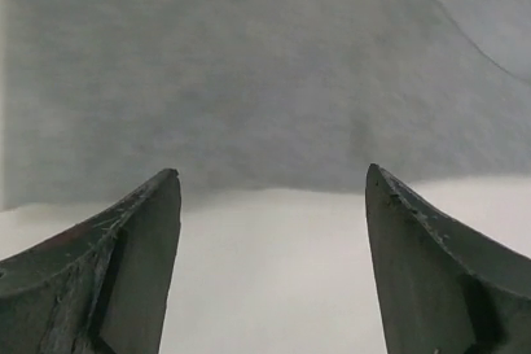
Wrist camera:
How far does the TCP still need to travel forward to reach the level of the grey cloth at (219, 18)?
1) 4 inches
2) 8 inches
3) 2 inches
1)
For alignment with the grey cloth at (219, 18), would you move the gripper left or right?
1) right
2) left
2)
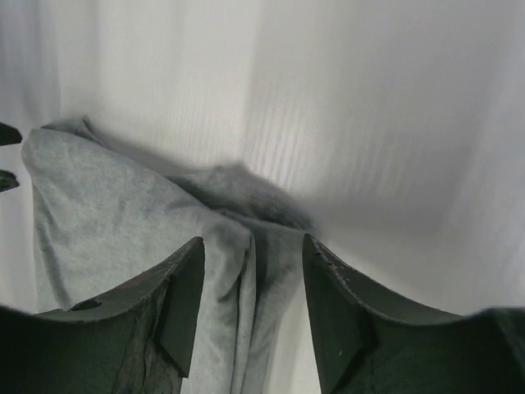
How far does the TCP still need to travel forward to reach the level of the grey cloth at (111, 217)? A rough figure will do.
2 inches
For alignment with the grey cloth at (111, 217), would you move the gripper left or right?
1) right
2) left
2)
